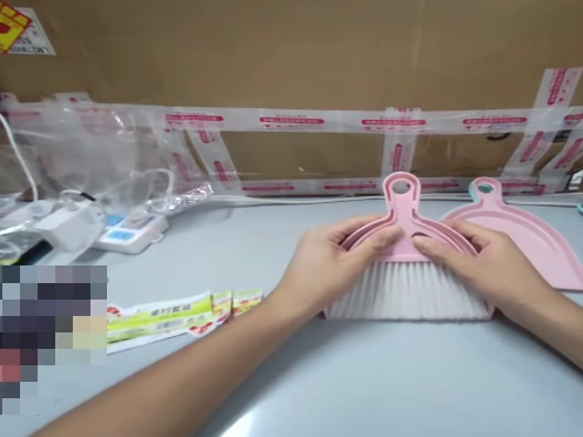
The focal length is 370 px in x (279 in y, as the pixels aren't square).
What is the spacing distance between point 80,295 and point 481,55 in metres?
0.593

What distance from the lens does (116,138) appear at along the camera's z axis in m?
0.564

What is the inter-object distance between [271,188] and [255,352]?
33.4cm

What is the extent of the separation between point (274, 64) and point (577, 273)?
0.473m

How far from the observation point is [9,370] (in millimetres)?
497

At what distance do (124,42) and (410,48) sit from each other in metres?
0.333

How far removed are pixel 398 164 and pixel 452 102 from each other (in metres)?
0.145

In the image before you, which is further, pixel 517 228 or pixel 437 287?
pixel 517 228

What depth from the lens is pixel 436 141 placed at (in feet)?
1.542

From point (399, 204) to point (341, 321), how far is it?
169mm

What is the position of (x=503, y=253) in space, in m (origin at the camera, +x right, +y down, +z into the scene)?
(0.207, 0.047, 0.359)

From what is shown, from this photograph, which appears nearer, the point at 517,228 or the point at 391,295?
the point at 391,295

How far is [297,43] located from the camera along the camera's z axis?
37.6 centimetres

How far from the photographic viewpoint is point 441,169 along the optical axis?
532mm

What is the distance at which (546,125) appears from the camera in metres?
0.420

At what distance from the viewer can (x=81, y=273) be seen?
20.25 inches

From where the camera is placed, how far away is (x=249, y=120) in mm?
480

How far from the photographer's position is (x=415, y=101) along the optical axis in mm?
422

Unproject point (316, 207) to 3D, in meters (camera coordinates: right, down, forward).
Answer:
(0.045, -0.026, 0.645)

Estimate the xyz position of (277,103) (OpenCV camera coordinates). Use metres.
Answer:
(-0.019, -0.190, 0.450)
